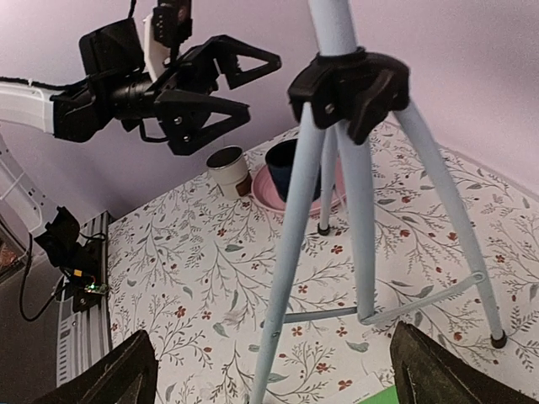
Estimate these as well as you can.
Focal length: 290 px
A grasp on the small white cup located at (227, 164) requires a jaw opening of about 67mm.
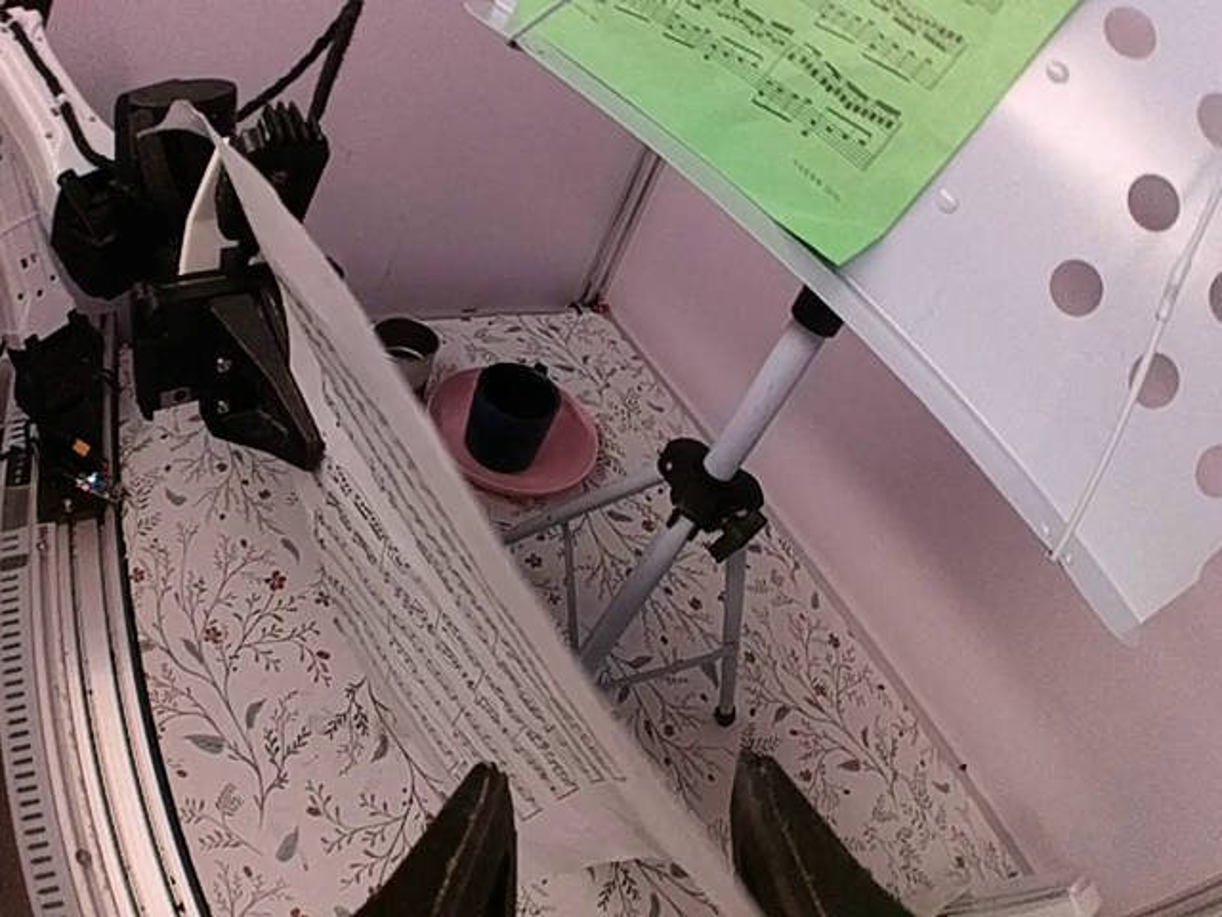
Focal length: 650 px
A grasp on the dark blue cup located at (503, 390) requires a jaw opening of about 81mm.
